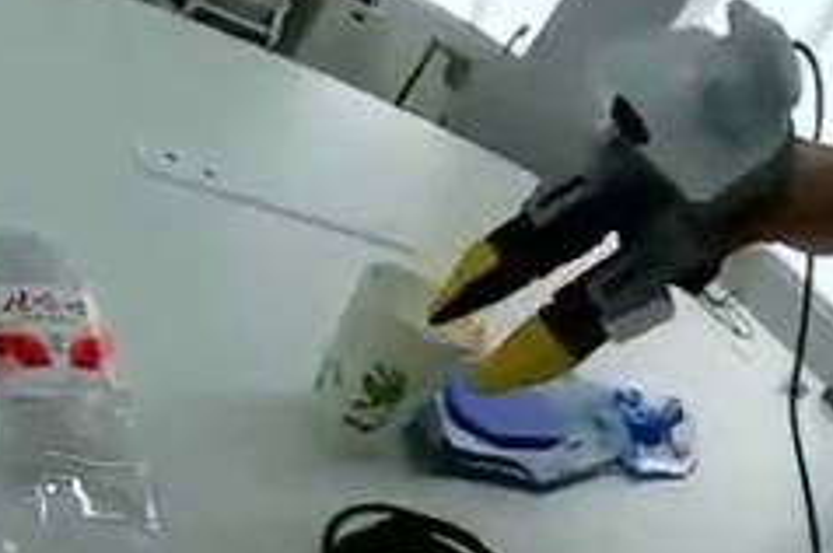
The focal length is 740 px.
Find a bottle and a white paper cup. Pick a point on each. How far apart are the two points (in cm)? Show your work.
Bottle: at (68, 498), depth ≈ 20.6 cm
White paper cup: at (386, 358), depth ≈ 35.1 cm
Offset in the image plane ≈ 10.4 cm
Depth offset = 35.1 - 20.6 = 14.5 cm
Straight-line distance = √(offset in the image plane² + depth offset²) = √(10.4² + 14.5²) = 17.8 cm
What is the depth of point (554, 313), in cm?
31.9
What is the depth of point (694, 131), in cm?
26.1
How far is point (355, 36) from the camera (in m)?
3.397
